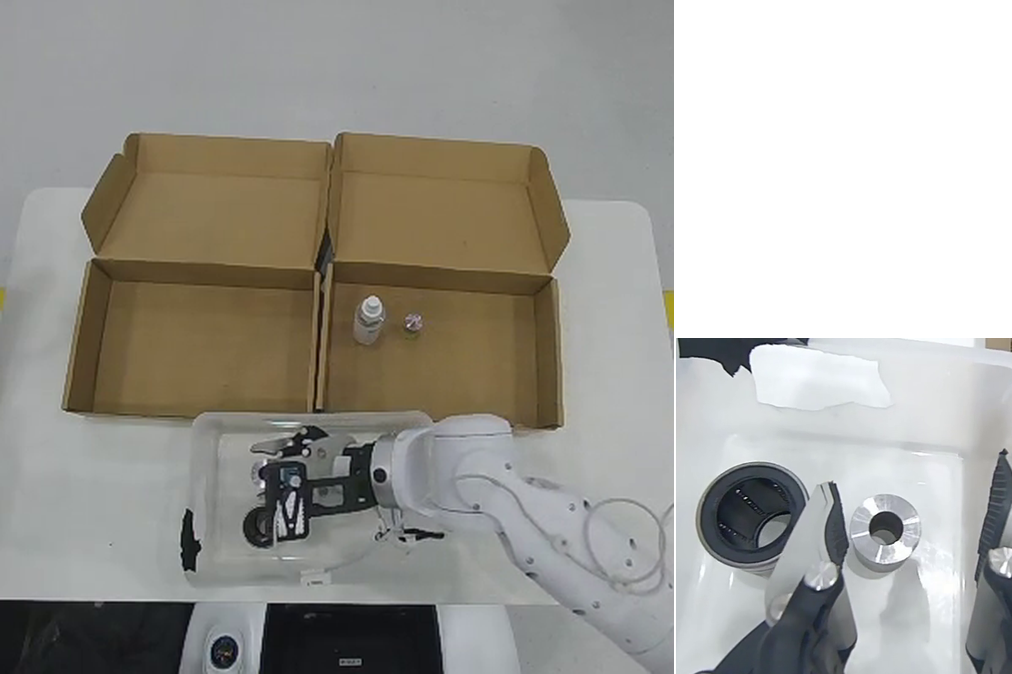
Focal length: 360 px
> Estimate how far from the lens the black round bearing located at (742, 520) is. Use a full sentence.
In camera coordinates, the black round bearing located at (742, 520) has a depth of 0.221 metres.
> Is the surface at (733, 563) more remote from the camera than the surface at (961, 458)?
No
> How far away does the surface at (982, 397) sit from the point where this was shot? Use a full sentence.
The camera depth at the surface at (982, 397) is 0.196 metres.
> Which is farther away in this picture, the surface at (754, 351) or the surface at (929, 431)? Use a full sentence.
Between the surface at (754, 351) and the surface at (929, 431), the one lying at greater depth is the surface at (929, 431).
